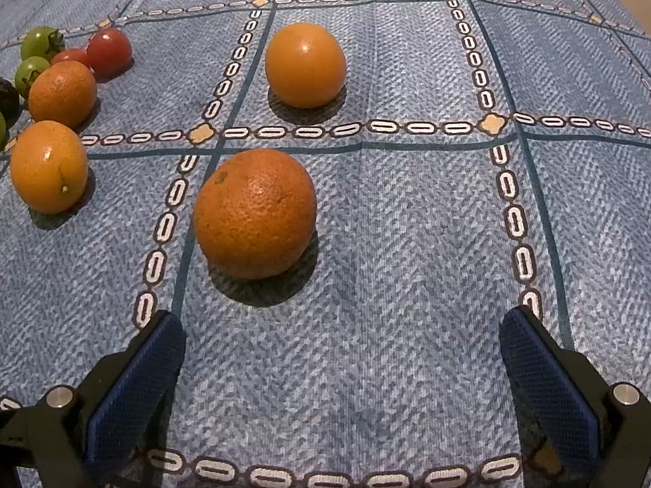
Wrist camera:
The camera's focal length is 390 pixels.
1. Reading the scene right to left like a line of text, which comes first, the big orange at (49, 156) or the large round orange at (254, 210)?
the large round orange
2. If crop_x is updated from the large round orange at (254, 210)'s center x to the big orange at (49, 156)'s center x, does the crop move toward the left or right?
left
